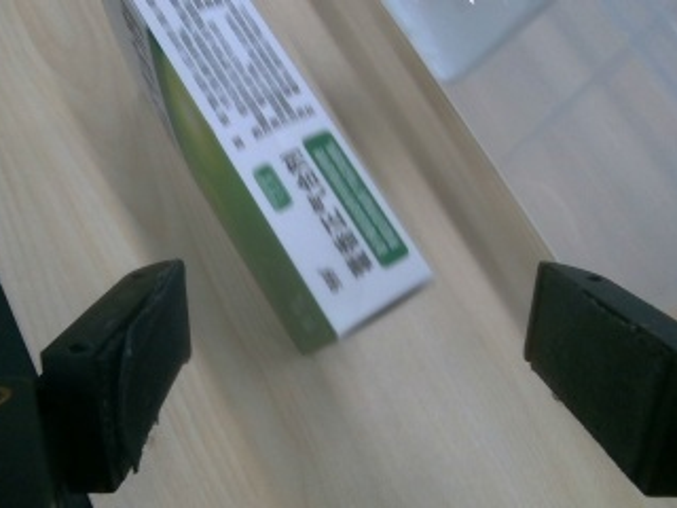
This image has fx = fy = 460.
Tell me the distance between the camera and the point at (303,58). No need to be exact. Use a full sentence.
In this image, the depth of the point at (303,58) is roughly 0.23 m.

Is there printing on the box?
Yes, there is.

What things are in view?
A printed box, two dark gripper jaws, a wooden surface and a clear plastic item.

In three-dimensional space, how far apart are the point at (303,58) and the point at (623,327)? No need to be exact. Use a full sentence.
The point at (623,327) lies at a distance from the point at (303,58) of about 0.20 m.

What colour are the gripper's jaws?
The gripper's jaws are black.

From where the camera sits, does the point at (644,200) lie nearer than the point at (30,483)? True or false?
False

Report the depth value at the carton near (273,170). No need to be exact. Use a full sentence.
The carton near (273,170) lies at roughly 0.10 m from the camera.

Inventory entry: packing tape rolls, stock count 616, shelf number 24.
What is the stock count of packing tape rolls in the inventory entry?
The stock count is 616 rolls.

